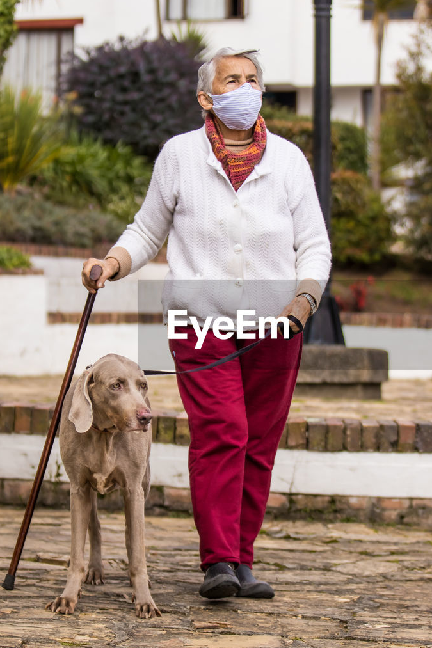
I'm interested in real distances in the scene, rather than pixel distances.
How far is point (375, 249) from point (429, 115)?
2088mm

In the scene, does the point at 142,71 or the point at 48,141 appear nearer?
the point at 48,141

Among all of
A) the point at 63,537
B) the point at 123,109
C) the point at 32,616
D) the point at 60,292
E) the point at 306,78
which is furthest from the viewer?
the point at 306,78

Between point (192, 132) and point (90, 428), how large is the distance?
116cm

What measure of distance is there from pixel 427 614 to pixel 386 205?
1299cm

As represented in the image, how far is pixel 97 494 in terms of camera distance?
5.01 metres

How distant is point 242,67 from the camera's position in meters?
3.93

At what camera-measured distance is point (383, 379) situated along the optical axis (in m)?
7.22

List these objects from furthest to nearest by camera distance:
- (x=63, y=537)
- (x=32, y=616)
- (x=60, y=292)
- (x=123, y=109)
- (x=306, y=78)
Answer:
1. (x=306, y=78)
2. (x=123, y=109)
3. (x=60, y=292)
4. (x=63, y=537)
5. (x=32, y=616)

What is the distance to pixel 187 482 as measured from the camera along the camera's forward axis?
17.7 ft

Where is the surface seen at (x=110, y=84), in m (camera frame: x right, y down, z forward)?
(-1.56, -3.56, 15.80)

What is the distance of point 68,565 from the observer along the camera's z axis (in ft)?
14.1

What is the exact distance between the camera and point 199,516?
389cm

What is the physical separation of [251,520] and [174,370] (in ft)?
2.15

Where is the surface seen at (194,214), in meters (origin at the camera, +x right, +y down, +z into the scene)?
(-0.08, -0.40, 3.91)

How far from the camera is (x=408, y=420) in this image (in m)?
5.55

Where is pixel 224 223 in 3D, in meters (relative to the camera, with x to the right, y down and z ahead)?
(0.03, -0.37, 3.88)

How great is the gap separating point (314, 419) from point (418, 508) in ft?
2.24

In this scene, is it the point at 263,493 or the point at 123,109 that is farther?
the point at 123,109

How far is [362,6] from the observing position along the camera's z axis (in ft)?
66.6

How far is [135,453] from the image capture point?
3790mm

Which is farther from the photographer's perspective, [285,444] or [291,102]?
[291,102]

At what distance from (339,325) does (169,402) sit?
54.8 inches
